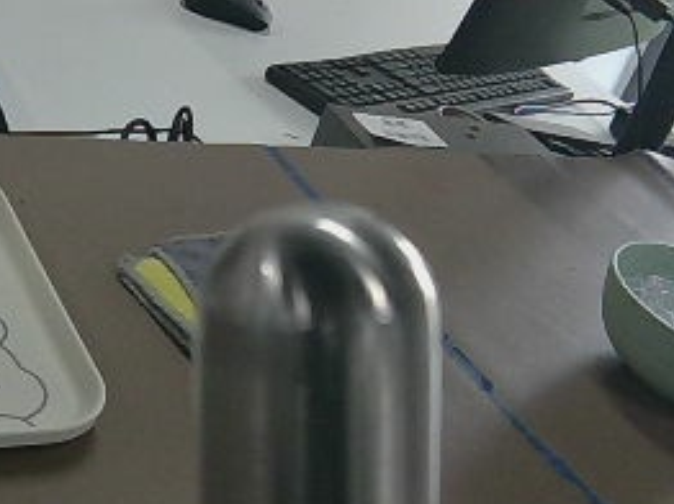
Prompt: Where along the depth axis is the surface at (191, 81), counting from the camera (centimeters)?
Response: 118.5

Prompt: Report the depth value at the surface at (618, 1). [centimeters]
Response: 118.2

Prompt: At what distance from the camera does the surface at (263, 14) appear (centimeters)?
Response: 138.2

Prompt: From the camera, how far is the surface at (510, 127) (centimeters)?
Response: 118.4

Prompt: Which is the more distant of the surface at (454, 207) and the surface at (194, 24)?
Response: surface at (194, 24)

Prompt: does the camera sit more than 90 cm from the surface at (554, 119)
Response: Yes

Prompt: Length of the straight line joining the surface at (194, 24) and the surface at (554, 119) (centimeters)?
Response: 43.8

